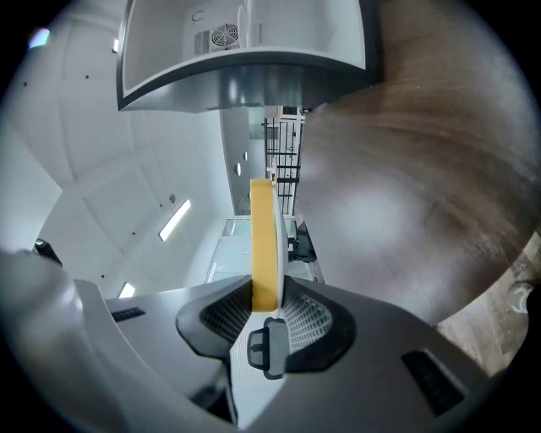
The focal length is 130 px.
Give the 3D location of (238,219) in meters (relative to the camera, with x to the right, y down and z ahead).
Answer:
(-1.090, 0.145, 4.375)

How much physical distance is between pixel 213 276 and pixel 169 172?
295.2 cm

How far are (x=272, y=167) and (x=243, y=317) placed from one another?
3.102 meters

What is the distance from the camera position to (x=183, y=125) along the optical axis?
2509mm

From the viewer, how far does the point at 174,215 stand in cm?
227.7

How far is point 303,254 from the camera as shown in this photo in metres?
1.517

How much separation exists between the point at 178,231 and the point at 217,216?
153.7 cm

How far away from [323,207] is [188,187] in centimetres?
419.6

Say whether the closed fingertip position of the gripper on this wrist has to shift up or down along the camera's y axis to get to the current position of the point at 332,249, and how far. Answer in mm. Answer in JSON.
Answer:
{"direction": "down", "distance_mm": 56}

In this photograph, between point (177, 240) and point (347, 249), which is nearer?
point (347, 249)

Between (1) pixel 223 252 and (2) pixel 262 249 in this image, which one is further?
(1) pixel 223 252

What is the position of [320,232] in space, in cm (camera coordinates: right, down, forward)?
(19.4, 6.4, 46.6)

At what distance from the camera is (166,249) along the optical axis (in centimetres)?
266.2

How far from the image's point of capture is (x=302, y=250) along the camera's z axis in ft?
5.025

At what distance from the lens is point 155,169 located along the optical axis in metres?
2.383

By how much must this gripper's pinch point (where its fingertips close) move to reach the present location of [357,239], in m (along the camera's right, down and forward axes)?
(0.205, 0.002, 0.144)

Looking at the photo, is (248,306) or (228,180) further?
(228,180)

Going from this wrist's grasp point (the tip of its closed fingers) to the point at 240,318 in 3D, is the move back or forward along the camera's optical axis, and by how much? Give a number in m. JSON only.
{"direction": "back", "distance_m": 0.024}

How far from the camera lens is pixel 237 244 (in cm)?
337.0

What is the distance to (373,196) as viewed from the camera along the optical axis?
0.662 feet

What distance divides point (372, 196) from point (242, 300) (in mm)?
266

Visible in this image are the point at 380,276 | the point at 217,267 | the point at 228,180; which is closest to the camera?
the point at 380,276

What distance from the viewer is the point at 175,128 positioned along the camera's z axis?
2482mm

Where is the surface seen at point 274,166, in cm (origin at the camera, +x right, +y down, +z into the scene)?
(10.0, -113.6, 282.9)

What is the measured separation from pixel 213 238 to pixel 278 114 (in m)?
3.462

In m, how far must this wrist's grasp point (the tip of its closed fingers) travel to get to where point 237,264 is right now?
3.088

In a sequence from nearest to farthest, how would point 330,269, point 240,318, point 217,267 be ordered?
point 240,318 → point 330,269 → point 217,267
